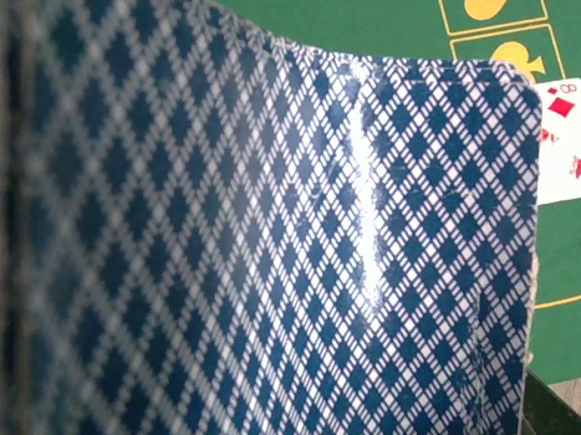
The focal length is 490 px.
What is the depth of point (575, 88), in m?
0.25
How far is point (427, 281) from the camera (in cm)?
5.8
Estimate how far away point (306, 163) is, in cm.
5.7
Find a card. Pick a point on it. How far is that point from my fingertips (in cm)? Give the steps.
Where the fingertips would meet: at (361, 350), depth ~ 9.5 cm
Card: at (572, 162), depth ~ 24.4 cm
Ahead = object depth - fingertip depth = 24.4 - 9.5 = 14.9 cm
Right of the fingertips ~ 10.7 cm
Down from the fingertips ~ -4.0 cm
Total distance = sqrt(ahead**2 + right**2 + down**2) = sqrt(14.9**2 + 10.7**2 + (-4.0)**2) = 18.8 cm
